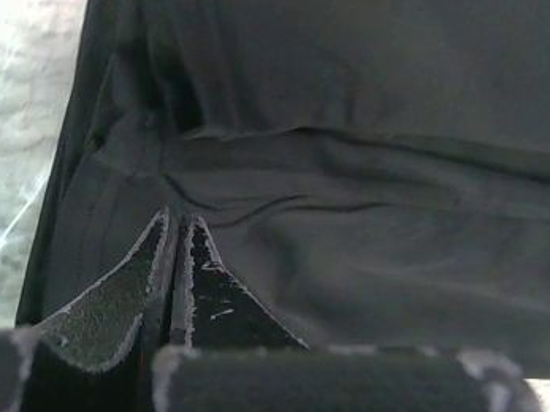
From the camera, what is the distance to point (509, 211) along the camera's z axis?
267mm

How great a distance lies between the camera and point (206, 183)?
0.207m

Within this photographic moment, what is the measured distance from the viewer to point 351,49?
0.660ft

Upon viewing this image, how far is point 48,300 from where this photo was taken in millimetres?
224

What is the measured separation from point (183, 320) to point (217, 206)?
133mm

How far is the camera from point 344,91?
21.1 centimetres

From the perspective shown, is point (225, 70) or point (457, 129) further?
point (457, 129)

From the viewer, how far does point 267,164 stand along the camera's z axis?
0.213 m

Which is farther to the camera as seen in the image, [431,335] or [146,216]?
[431,335]

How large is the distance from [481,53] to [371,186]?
0.199 ft

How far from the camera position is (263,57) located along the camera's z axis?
194mm

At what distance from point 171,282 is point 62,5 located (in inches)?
4.10

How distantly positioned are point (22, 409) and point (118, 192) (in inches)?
6.79

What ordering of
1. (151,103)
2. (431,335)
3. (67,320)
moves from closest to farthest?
(67,320)
(151,103)
(431,335)

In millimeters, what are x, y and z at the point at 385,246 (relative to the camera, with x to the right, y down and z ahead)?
(45, 16, 263)

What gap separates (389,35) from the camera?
20.2cm

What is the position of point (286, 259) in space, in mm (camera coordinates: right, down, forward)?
(4, 21, 250)

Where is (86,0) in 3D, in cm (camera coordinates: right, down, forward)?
(-5.3, -5.8, 16.7)

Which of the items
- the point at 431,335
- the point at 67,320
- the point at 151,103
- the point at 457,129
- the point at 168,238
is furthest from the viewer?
the point at 431,335

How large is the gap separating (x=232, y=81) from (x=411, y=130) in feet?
0.239

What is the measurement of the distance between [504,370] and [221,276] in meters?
0.071

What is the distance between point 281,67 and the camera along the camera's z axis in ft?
0.649

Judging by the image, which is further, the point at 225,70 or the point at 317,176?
the point at 317,176
